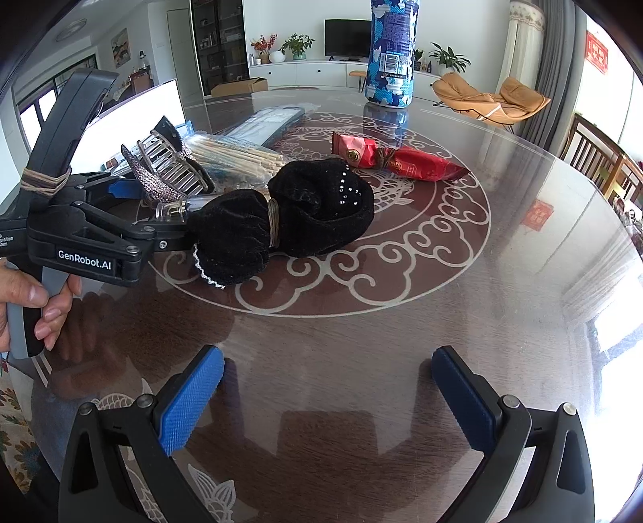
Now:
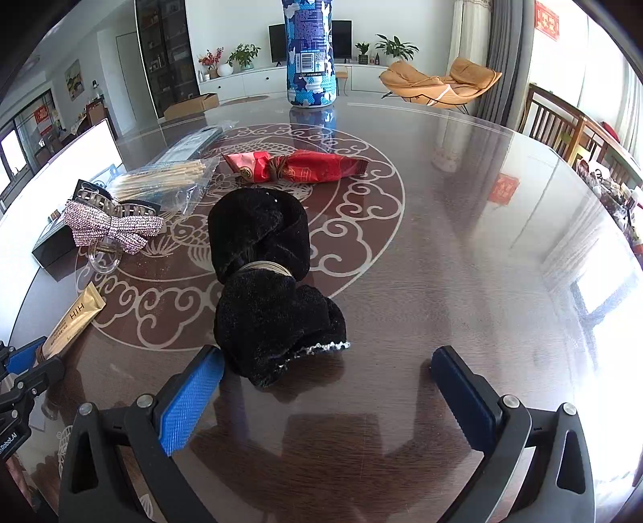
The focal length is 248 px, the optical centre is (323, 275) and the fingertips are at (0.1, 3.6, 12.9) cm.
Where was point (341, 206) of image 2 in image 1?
[442, 205]
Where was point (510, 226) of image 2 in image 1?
[539, 253]
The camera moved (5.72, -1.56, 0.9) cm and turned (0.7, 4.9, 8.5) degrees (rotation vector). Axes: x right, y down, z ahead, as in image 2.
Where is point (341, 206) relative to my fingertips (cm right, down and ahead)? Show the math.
In image 1: (442, 205)
Lens distortion: too large to triangulate
Depth: about 17.6 cm
Right of the camera: about 1.3 cm
Down from the camera: about -5.1 cm
Offset = (right, down, depth) - fingertips = (1.3, -5.1, 17.6) - (0.1, 3.6, 12.9) = (1.2, -8.7, 4.7) cm
Is that point where the fingertips would close? no
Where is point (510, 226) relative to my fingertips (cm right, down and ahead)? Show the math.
In image 1: (539, 253)
Lens distortion: too large to triangulate
Depth: about 16.4 cm
Right of the camera: about 15.9 cm
Down from the camera: about -4.2 cm
Offset = (right, down, depth) - fingertips = (15.9, -4.2, 16.4) - (0.1, 3.6, 12.9) = (15.8, -7.8, 3.5) cm
Is that point where the fingertips would close? no
